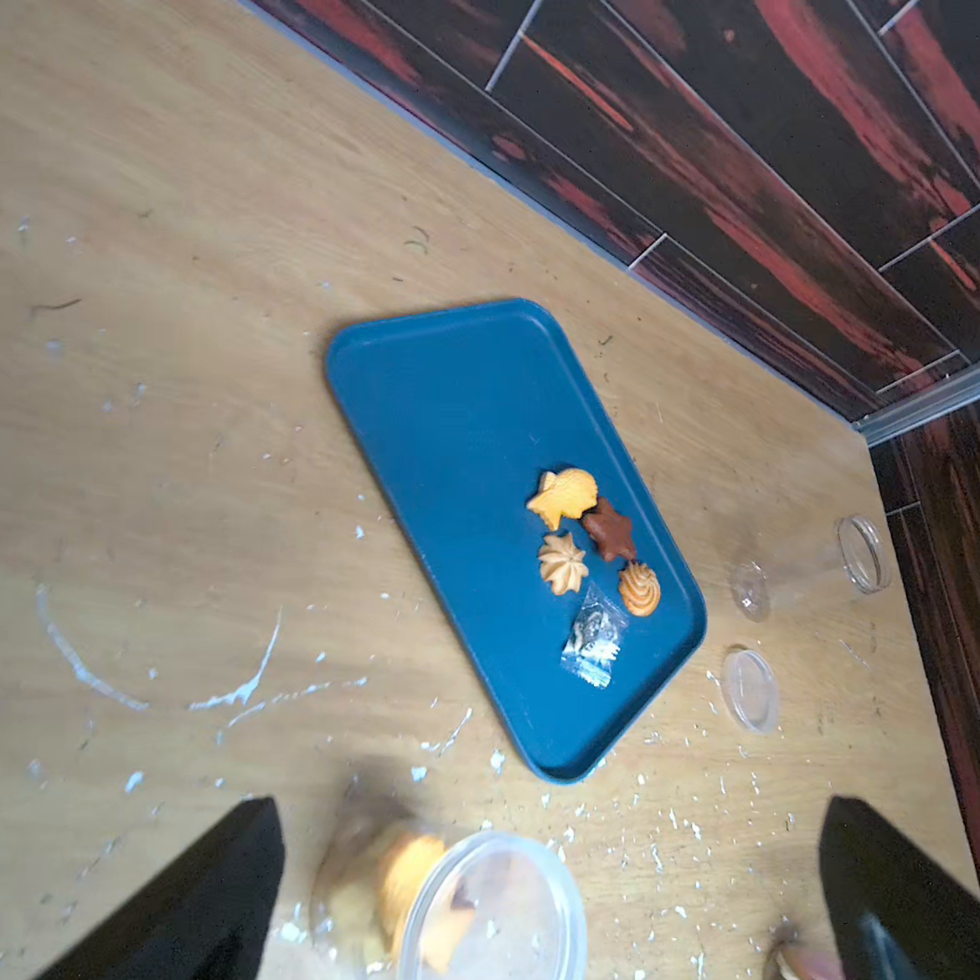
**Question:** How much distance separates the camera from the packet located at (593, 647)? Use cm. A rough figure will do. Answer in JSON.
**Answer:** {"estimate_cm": 39}

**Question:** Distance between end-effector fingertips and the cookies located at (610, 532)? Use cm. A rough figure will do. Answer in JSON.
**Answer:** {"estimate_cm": 35}

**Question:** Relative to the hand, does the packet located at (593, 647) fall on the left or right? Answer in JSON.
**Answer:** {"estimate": "right"}

